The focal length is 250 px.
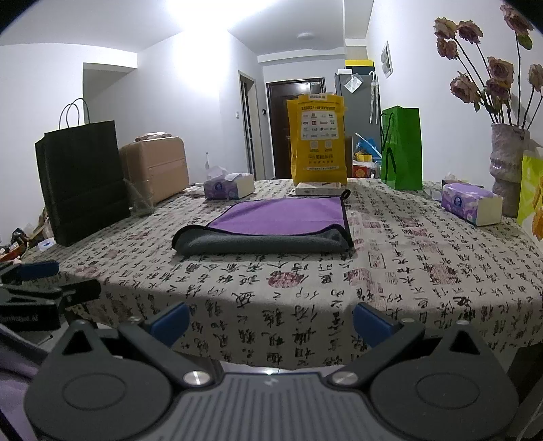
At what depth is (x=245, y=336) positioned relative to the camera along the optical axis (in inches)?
11.38

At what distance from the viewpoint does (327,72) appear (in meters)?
3.890

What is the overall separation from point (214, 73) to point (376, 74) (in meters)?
2.064

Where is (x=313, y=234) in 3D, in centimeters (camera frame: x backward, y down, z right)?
(-40.4, -1.7, 6.7)

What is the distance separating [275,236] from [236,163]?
10.745ft

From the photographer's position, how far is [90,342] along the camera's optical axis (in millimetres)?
61

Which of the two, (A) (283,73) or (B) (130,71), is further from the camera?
(A) (283,73)

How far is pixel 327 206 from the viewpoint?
0.559 m

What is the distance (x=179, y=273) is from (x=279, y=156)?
15.987 feet

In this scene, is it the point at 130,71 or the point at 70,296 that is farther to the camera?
the point at 130,71

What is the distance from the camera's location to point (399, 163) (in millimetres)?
672

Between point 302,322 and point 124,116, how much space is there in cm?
420.2

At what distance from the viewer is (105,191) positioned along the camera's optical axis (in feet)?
2.023

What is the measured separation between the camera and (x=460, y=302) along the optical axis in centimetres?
21.8

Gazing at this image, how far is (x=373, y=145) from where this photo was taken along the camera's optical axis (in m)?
2.729

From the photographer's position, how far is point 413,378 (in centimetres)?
5.0

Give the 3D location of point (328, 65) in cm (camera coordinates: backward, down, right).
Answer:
(-381.0, -342.3, 107.5)

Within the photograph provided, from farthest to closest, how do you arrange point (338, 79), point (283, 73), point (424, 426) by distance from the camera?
1. point (283, 73)
2. point (338, 79)
3. point (424, 426)

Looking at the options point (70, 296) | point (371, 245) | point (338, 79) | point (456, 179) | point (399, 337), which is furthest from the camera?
point (338, 79)

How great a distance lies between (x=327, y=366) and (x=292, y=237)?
0.631 ft

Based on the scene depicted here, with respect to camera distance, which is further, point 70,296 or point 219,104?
point 219,104

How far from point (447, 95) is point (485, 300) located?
1220 mm

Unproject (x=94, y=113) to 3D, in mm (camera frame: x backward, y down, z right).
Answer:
(-3109, -2274, -3044)
